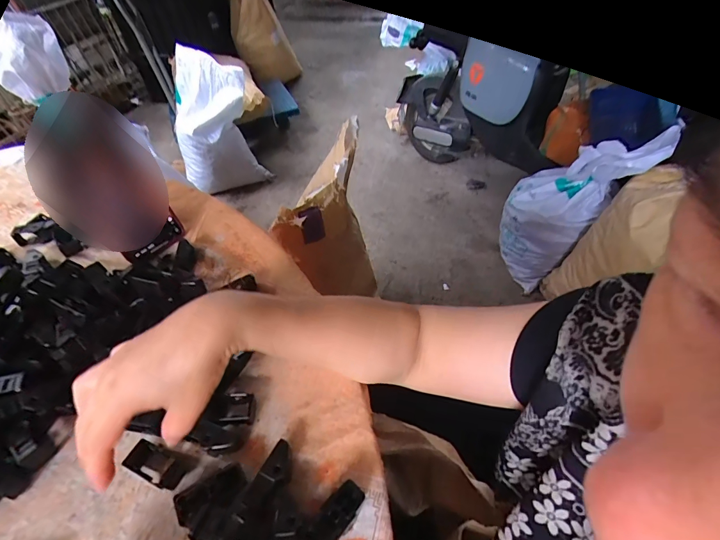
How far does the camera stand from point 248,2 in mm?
1275

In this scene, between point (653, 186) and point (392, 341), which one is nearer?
point (392, 341)

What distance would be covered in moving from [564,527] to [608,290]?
6.81 inches

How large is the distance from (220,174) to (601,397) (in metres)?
1.41

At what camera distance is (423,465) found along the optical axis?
1.736 ft

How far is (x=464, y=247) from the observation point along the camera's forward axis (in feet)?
4.95

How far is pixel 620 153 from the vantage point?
124.2cm

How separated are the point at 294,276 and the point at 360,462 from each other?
20.8 centimetres

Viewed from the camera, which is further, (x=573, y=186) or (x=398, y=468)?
(x=573, y=186)

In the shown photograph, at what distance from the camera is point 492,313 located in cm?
34.0

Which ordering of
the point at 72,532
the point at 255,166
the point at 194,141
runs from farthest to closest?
the point at 255,166, the point at 194,141, the point at 72,532

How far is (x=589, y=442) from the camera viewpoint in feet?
0.80

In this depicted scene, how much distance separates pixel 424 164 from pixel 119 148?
4.481 ft

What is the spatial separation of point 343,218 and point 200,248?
425 mm

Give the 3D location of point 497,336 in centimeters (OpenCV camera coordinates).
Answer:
(11.5, 5.5, 31.8)

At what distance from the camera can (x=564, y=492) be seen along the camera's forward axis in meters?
0.27

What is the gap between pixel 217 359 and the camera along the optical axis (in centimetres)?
25.4

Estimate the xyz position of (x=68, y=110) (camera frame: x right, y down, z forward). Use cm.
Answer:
(-28.7, -15.7, 37.3)

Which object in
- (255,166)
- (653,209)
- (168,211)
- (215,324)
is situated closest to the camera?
(215,324)

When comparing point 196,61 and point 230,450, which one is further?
point 196,61

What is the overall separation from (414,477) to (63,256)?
53.7 centimetres

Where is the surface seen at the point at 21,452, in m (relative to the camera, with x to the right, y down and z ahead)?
(-0.260, 0.140, 0.291)

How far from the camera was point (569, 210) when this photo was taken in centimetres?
129.7
